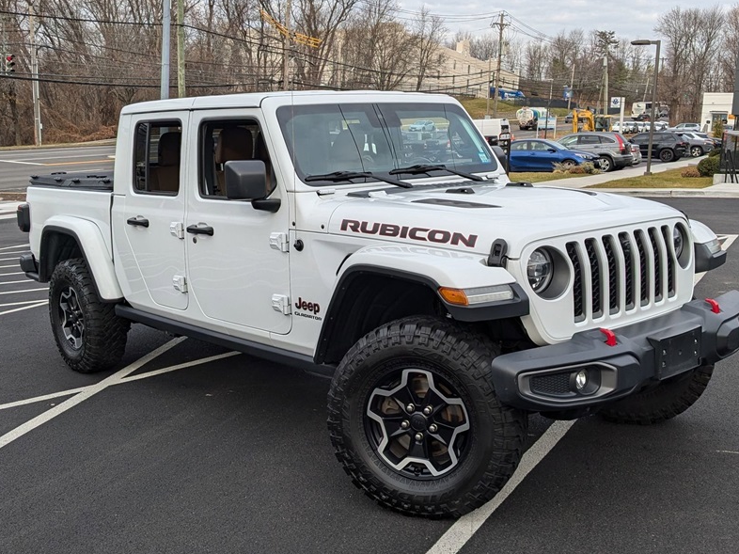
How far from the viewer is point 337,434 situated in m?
3.83

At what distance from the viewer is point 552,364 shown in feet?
10.7

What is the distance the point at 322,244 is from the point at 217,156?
1.19 meters

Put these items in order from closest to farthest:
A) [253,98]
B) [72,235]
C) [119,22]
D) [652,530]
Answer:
[652,530], [253,98], [72,235], [119,22]

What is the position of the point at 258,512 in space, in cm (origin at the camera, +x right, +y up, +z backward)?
(-56, -118, -385)

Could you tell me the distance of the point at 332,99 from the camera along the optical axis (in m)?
4.68

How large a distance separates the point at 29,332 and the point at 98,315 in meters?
2.29

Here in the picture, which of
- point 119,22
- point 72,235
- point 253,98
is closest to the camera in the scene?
point 253,98

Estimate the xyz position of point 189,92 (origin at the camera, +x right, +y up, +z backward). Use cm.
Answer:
(-1275, 1307, -5417)

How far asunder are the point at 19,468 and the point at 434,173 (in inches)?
119

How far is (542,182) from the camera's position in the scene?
25564 mm

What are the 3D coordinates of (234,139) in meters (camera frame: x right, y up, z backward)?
(-0.84, 0.85, -4.75)

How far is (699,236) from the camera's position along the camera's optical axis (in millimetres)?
4541

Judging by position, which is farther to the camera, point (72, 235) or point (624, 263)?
point (72, 235)

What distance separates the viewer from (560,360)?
3.27 metres

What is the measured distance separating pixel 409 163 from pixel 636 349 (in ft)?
6.51

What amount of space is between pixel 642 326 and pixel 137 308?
11.5 feet

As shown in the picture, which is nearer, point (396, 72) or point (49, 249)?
point (49, 249)

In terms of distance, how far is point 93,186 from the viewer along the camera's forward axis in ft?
19.6

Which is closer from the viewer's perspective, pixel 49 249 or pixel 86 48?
pixel 49 249

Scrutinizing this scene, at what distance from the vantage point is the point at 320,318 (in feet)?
13.6

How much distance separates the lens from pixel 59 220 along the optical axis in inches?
237

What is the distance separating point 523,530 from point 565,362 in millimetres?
897
